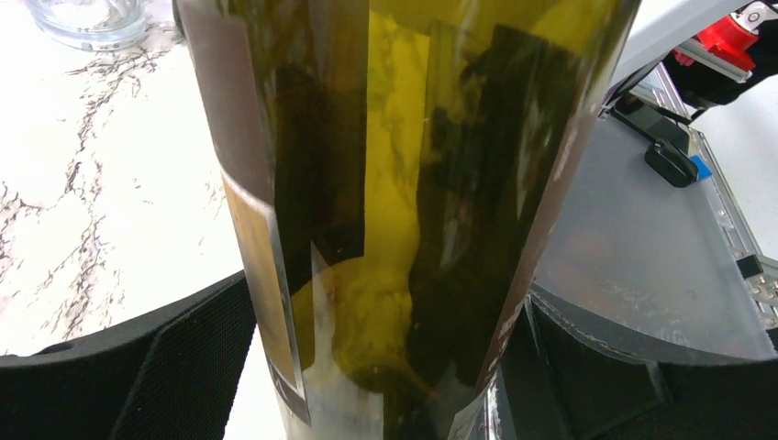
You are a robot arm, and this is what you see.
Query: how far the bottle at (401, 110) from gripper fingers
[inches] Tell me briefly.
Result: Close to 3.7 inches.
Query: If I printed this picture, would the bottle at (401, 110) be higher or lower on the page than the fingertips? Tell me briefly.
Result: In the picture, the bottle at (401, 110) appears higher than the fingertips.
